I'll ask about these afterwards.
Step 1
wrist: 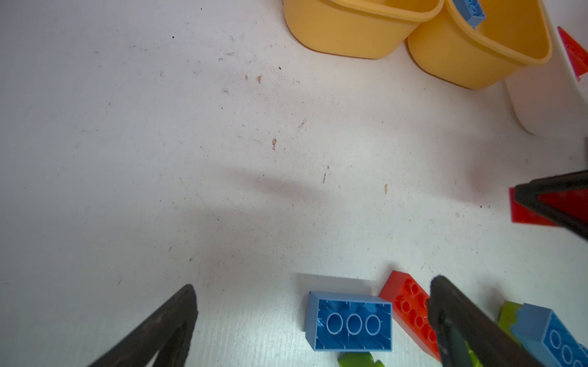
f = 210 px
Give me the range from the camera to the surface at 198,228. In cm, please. 16 cm
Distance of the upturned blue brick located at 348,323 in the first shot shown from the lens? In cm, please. 16 cm
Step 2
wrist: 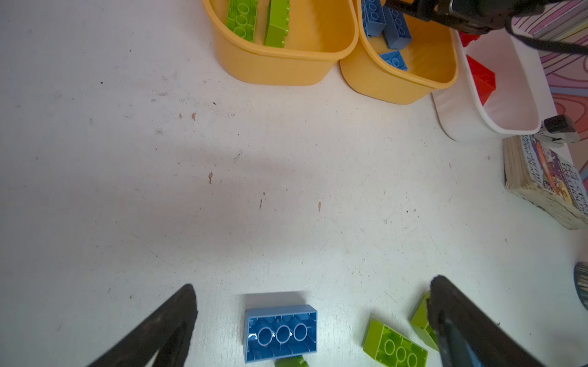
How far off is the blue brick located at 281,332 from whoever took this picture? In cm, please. 18 cm
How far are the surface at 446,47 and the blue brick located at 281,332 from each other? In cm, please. 40 cm
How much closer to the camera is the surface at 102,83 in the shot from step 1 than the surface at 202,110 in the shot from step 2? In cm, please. 6 cm
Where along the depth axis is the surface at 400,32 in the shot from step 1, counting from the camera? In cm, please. 20 cm
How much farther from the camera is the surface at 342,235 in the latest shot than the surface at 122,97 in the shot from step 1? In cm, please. 8 cm
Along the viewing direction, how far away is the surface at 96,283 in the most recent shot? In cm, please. 16 cm
